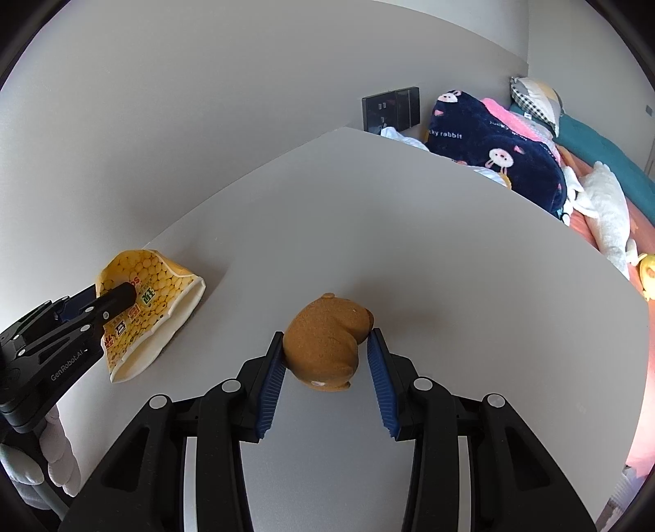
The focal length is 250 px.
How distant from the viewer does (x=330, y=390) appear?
104 mm

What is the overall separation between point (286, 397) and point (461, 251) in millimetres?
156

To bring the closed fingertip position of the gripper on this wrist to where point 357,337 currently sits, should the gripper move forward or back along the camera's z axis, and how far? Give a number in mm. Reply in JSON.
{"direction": "back", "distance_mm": 19}

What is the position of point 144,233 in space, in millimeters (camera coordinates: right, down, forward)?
(-200, -46, 219)

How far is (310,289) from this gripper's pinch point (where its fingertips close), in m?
0.05

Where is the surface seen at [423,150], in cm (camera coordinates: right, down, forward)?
(11.8, -15.3, 26.6)

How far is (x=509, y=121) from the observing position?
0.33m

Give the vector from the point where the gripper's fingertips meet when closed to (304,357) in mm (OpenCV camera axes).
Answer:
(-11, -3, -31)

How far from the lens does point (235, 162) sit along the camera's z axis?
256 mm

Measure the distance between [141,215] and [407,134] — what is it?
18.87 inches

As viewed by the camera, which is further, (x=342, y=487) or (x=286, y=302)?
(x=286, y=302)

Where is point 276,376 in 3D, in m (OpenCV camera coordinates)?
(-0.020, 0.040, 0.092)

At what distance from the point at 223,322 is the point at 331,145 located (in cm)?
25.1

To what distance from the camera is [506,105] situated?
3.054ft

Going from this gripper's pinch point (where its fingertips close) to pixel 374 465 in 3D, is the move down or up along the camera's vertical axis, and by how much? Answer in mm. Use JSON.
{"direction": "down", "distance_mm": 59}

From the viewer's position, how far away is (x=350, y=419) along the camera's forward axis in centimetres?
11.6

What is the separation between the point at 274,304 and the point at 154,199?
183 millimetres

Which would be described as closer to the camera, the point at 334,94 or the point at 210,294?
the point at 210,294

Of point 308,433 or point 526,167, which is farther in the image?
point 526,167

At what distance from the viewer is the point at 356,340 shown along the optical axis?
11.1cm

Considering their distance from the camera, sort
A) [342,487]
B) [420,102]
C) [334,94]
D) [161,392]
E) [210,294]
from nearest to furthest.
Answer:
[342,487] < [161,392] < [210,294] < [334,94] < [420,102]

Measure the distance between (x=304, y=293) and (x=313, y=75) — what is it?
277mm

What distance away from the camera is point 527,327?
0.13 m

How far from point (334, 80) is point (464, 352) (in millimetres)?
351

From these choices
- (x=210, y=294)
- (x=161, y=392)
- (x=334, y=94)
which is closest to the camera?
(x=161, y=392)

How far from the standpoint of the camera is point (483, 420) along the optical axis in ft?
0.19

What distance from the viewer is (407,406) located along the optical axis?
69 mm
